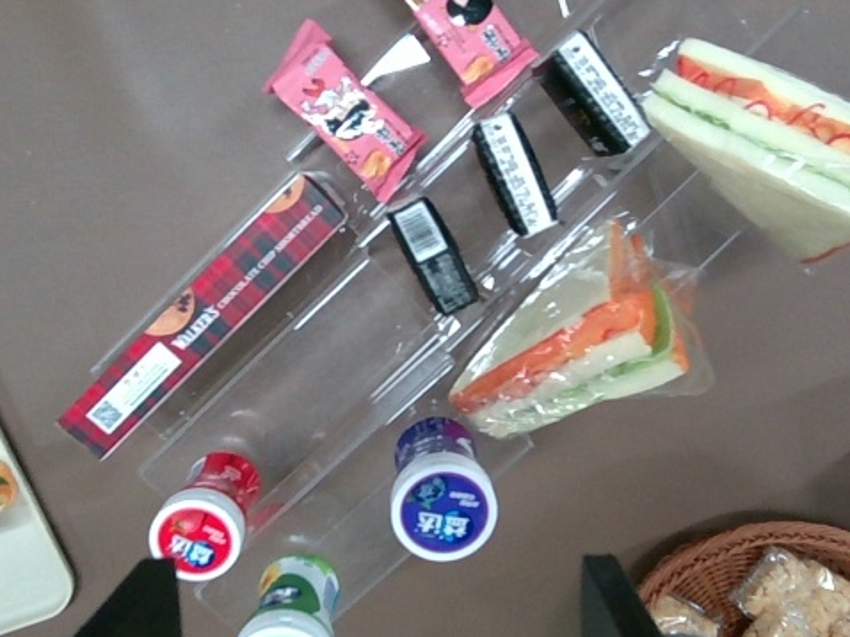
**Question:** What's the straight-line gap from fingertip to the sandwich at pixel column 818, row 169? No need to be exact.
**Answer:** Around 0.29 meters to the sandwich at pixel column 818, row 169.

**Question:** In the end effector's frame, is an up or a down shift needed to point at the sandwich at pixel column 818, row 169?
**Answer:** Move the gripper up.

